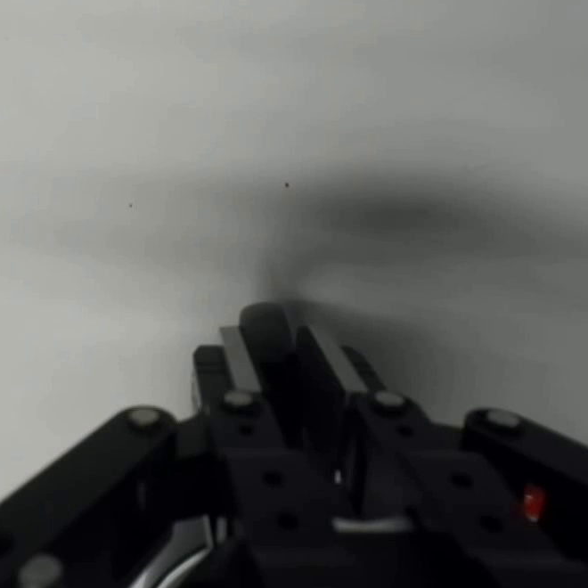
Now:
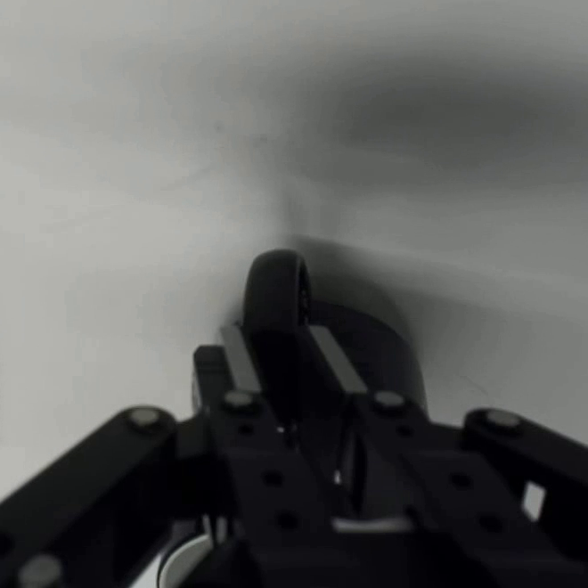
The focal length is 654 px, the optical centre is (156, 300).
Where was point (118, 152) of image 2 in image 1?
hidden
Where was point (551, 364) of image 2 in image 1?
out of view
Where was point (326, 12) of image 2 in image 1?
hidden
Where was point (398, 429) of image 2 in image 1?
on the gripper
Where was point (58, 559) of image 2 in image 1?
on the gripper
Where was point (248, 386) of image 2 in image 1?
on the gripper
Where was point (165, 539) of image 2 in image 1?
on the gripper
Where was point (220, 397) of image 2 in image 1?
on the gripper
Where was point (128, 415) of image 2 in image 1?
on the gripper
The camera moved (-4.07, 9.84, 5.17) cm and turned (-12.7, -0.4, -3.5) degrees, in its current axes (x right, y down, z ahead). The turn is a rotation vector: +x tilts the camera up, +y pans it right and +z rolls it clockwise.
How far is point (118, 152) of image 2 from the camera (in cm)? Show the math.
Same point in image 1: hidden, so can't triangulate
Estimated depth ≈ 25.2 cm
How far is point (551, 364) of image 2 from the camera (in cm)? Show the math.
Same point in image 1: out of view, so can't triangulate
Estimated depth ≈ 25.5 cm
